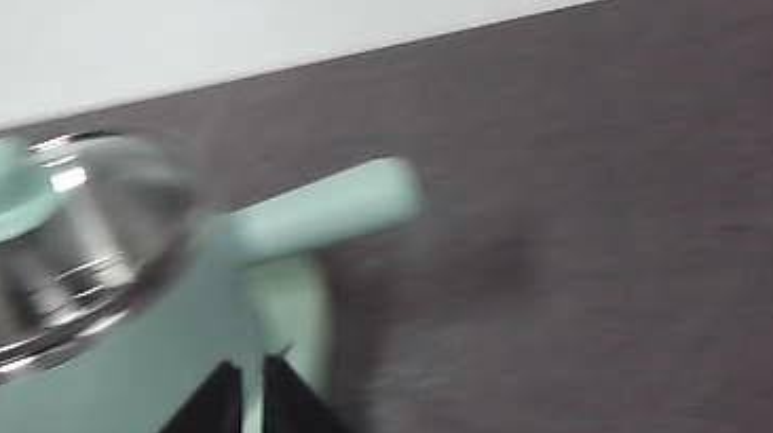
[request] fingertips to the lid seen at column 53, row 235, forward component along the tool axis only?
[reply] Approx. 25.7 centimetres.
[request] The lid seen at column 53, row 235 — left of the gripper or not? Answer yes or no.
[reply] Yes.
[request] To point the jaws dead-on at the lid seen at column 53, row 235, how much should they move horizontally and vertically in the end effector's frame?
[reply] 8.2 centimetres left, then 10.1 centimetres down.
